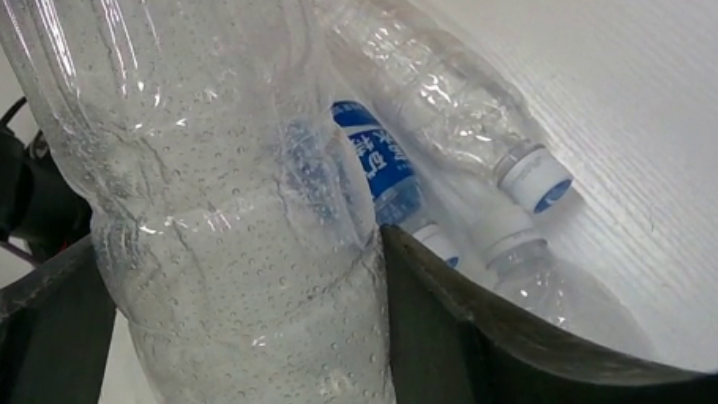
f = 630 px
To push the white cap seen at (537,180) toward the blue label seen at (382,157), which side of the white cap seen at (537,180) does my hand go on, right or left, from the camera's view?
Right
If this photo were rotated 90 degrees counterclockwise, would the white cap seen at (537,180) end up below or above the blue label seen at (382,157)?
Above
